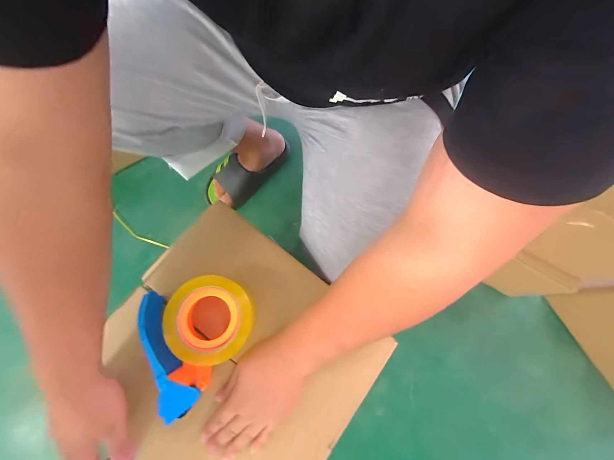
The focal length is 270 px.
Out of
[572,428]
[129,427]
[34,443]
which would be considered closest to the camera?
[129,427]

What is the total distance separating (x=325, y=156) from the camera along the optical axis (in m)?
0.422

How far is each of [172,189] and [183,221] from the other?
9.7cm

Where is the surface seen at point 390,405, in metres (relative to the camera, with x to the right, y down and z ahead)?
(0.194, 0.409, 0.632)

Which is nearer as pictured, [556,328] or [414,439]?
[414,439]

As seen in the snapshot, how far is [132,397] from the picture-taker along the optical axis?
354 mm

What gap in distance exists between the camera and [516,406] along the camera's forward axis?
600 mm

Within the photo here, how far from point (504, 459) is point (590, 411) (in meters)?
0.216

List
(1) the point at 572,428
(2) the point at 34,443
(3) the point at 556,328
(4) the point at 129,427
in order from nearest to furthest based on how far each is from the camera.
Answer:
(4) the point at 129,427 < (1) the point at 572,428 < (3) the point at 556,328 < (2) the point at 34,443

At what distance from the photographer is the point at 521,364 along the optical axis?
627 mm

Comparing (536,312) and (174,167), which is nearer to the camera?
(174,167)

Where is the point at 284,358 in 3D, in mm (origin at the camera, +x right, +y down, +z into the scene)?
(-27, 155, 327)

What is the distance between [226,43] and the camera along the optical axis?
38.0 cm

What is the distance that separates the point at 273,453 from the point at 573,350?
73.8cm

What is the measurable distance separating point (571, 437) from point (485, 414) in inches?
5.94

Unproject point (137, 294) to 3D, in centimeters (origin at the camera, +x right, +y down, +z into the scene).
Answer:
(-24.9, 9.5, 39.9)

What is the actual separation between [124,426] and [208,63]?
48.9 centimetres

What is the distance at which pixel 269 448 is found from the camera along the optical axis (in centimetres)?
34.6

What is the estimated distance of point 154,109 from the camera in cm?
38.0

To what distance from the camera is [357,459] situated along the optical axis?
623mm

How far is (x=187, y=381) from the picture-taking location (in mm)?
360

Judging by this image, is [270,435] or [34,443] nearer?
[270,435]

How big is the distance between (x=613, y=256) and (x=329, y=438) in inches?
23.41
